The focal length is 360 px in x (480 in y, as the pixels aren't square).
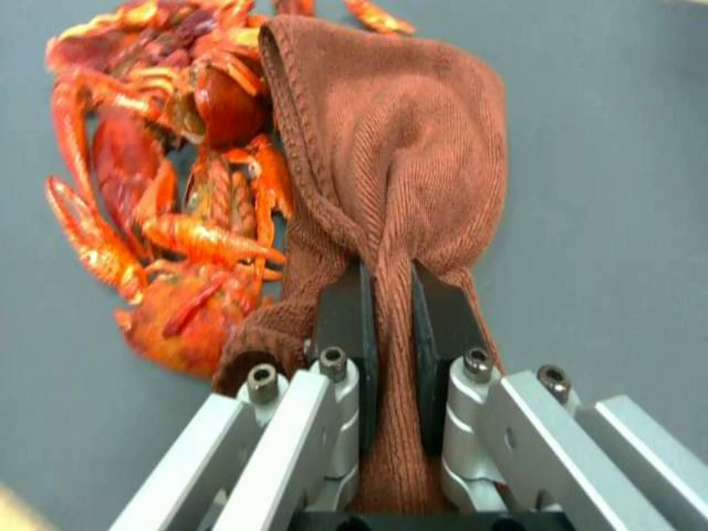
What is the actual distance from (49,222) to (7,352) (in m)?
0.048

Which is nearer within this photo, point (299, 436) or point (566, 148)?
point (299, 436)

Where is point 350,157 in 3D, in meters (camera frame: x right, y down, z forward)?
(-0.001, -0.031, 0.135)

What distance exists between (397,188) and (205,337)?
0.271 ft

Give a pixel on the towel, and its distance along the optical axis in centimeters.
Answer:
[399, 148], 14.1 centimeters

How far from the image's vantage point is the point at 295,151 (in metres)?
0.138

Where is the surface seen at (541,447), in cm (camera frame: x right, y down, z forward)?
(3.4, 2.5, 6.5)

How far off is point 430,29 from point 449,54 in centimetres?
10.6

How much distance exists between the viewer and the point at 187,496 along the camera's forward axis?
0.201ft

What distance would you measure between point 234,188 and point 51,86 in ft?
0.452

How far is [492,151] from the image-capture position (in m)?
0.150

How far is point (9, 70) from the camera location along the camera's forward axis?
218 millimetres

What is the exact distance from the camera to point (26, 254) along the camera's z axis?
0.148m

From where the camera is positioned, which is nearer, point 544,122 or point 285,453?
point 285,453

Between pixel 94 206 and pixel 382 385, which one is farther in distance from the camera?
pixel 94 206

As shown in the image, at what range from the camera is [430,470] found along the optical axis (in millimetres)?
99

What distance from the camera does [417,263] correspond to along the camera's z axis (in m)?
0.119

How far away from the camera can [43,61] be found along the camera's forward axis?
220 mm
